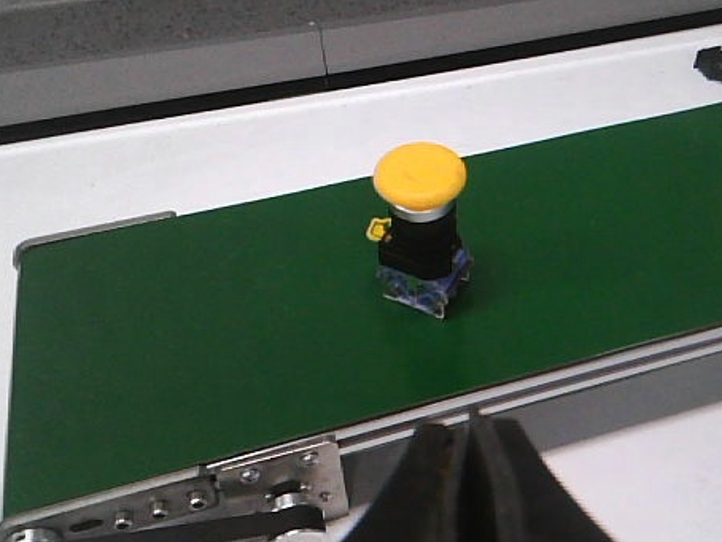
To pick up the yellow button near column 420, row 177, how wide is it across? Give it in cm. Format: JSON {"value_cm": 3.6}
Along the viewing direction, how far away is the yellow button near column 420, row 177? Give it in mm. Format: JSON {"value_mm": 310}
